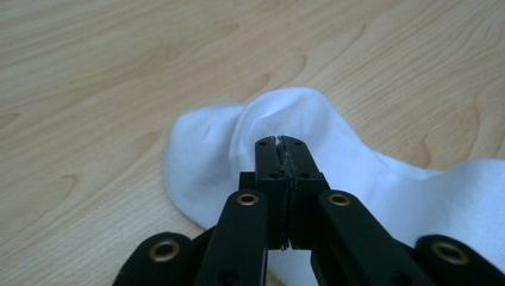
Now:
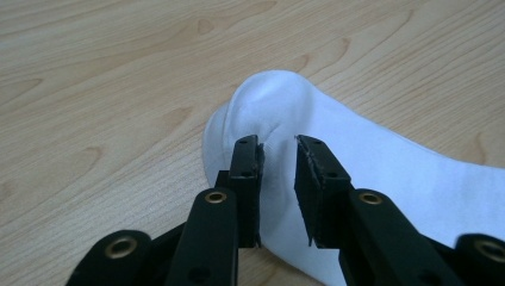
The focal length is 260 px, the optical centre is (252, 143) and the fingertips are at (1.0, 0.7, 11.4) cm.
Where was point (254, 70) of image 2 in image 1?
[218, 91]
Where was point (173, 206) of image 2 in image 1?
[145, 225]
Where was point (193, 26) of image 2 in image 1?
[161, 53]
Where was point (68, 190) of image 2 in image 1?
[46, 217]
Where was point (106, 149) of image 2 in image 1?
[81, 176]
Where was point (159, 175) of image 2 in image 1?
[131, 197]
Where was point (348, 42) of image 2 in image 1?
[305, 58]
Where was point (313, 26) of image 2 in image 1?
[274, 46]
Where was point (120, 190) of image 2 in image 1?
[96, 213]
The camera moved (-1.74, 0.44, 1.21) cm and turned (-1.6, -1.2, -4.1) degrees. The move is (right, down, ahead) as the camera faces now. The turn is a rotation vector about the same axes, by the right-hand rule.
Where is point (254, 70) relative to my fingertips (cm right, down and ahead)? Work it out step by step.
In image 1: (218, 91)
Lens distortion: small
Corrected for the turn = (218, 91) rotated by (1.6, 1.2, 4.1) degrees = (227, 81)
Parallax in x = 227 - 254 = -27 px
Pixels from centre = 227 - 252 = -25 px
Depth = (focal length · move right - pixels from centre · move ahead) / parallax = (260 · (-1.74) - (-25) · 1.21) / (-27) = (-452.4 - (-30.25)) / (-27) = -422.15 / (-27) = 15.6 cm
Right of the camera = (x - centre x) · depth / focal length = (254 - 252) · 15.6 / 260 = 0.1 cm
Down from the camera = (y - centre y) · depth / focal length = (70 - 143) · 15.6 / 260 = -4.4 cm
From the fingertips = (right, down, depth) - fingertips = (0.1, -4.4, 15.6) - (1.0, 0.7, 11.4) = (-0.9, -5.1, 4.2) cm
Between the fingers? no
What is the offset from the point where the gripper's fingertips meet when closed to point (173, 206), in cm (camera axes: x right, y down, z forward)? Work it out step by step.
In image 1: (145, 225)
Lens distortion: small
Corrected for the turn = (145, 225) rotated by (1.6, 1.2, 4.1) degrees = (147, 209)
Parallax in x = 147 - 173 = -26 px
Pixels from centre = 147 - 252 = -105 px
Depth = (focal length · move right - pixels from centre · move ahead) / parallax = (260 · (-1.74) - (-105) · 1.21) / (-26) = (-452.4 - (-127.05)) / (-26) = -325.35 / (-26) = 12.5 cm
Right of the camera = (x - centre x) · depth / focal length = (173 - 252) · 12.5 / 260 = -3.8 cm
Down from the camera = (y - centre y) · depth / focal length = (206 - 143) · 12.5 / 260 = 3.0 cm
From the fingertips = (right, down, depth) - fingertips = (-3.8, 3.0, 12.5) - (1.0, 0.7, 11.4) = (-4.8, 2.3, 1.1) cm
Between the fingers? no
